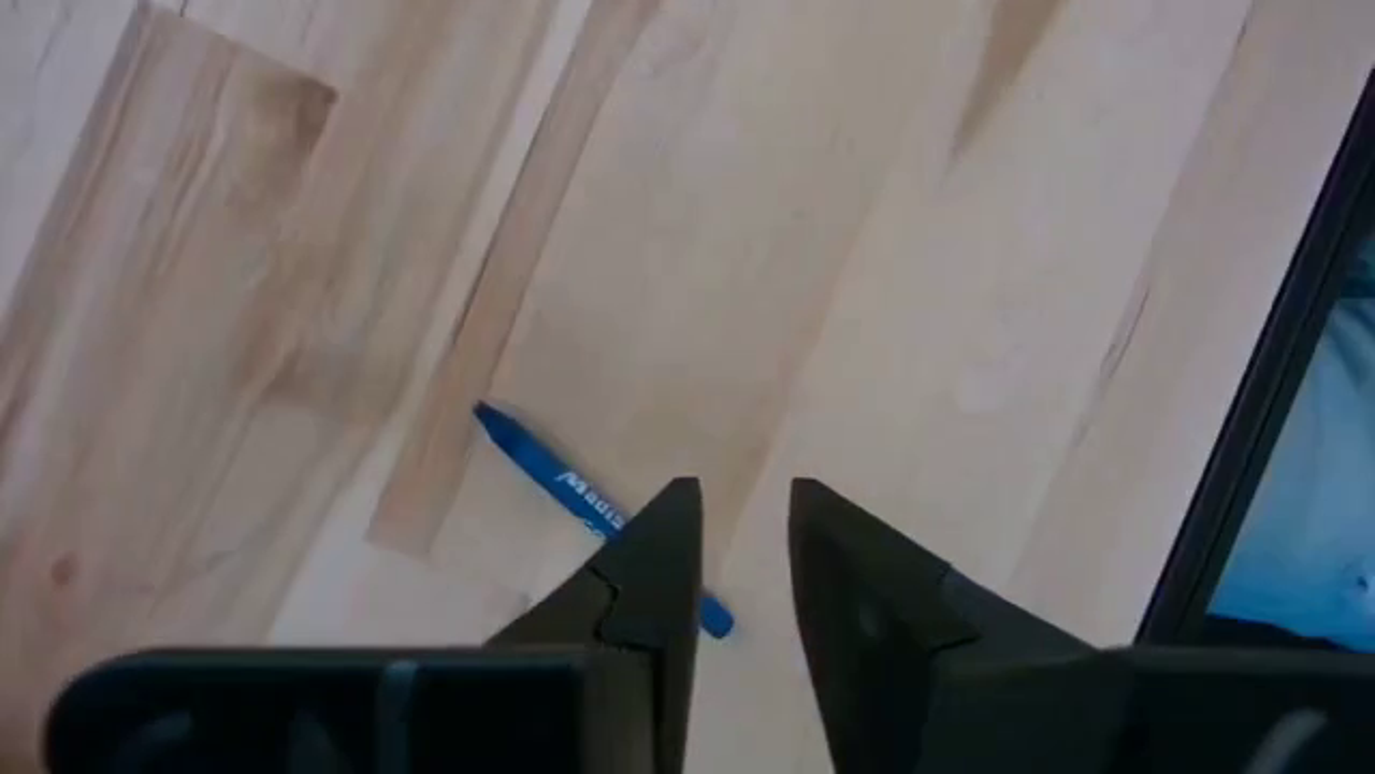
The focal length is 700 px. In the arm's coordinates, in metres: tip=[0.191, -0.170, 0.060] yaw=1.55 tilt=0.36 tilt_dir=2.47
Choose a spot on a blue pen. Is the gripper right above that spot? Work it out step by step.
Blue pen: pixel (583, 506)
Spot straight below the gripper: (665, 445)
Offset right in the image ≈ -0.023 m
Offset up in the image ≈ -0.013 m
Image right, in the arm's axes = (cos(yaw), sin(yaw)) = (cos(1.55), sin(1.55)) = (0.021, 1.000)
Image up, in the arm's axes = (-sin(yaw), cos(yaw)) = (-1.000, 0.021)
Move = offset right × image right + offset up × image up = -0.023 × (0.021, 1.000) + (-0.013) × (-1.000, 0.021) = (0.013, -0.023) m
Target = tip + move = (0.191, -0.170) + (0.013, -0.023) = (0.204, -0.193) m
Length of the move = √(0.013² + (-0.023)²) = 0.026 m
Lined up (within 0.02 m)? 0.026 ≥ 0.02, so no
